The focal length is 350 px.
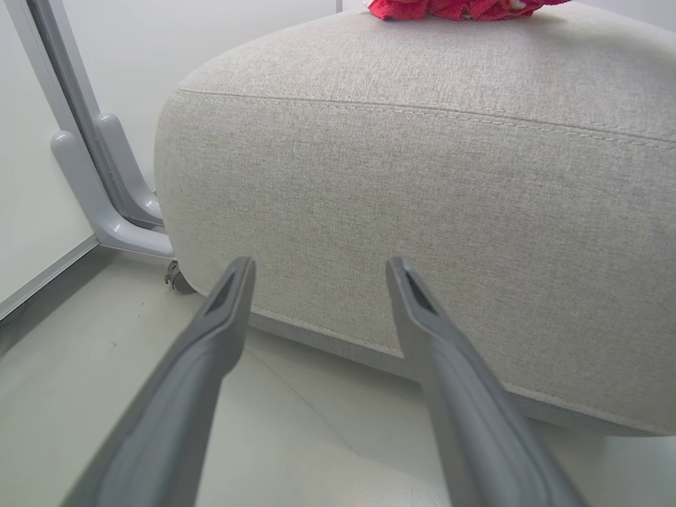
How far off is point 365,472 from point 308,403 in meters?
0.097

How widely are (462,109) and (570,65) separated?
84 mm

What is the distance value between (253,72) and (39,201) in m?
0.397

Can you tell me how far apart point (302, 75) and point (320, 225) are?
4.54 inches

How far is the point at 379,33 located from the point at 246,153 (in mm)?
161

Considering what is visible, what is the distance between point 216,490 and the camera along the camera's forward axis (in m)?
0.351

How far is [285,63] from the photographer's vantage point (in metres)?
0.272

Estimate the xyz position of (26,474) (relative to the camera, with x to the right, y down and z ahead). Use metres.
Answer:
(-0.337, 0.240, 0.353)

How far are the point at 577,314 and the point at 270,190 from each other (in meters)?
0.234

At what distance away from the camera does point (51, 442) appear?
380 mm

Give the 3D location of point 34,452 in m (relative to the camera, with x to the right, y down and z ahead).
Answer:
(-0.343, 0.226, 0.371)

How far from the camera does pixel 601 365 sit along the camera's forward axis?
24.8 centimetres

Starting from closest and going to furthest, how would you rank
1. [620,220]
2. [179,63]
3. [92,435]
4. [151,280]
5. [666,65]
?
[620,220] → [666,65] → [92,435] → [151,280] → [179,63]

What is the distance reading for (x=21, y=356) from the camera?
46.2 centimetres

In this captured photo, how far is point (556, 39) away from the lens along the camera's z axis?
0.842 feet

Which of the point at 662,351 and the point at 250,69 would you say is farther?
the point at 250,69

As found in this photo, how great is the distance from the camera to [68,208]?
49.7 centimetres

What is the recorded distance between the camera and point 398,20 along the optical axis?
325 millimetres

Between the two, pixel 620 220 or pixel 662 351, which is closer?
pixel 620 220

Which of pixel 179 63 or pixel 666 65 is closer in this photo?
pixel 666 65

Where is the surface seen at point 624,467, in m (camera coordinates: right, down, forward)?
(0.296, 0.222, 0.350)

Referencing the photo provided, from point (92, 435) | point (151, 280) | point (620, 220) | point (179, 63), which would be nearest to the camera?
point (620, 220)

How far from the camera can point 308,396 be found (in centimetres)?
42.7
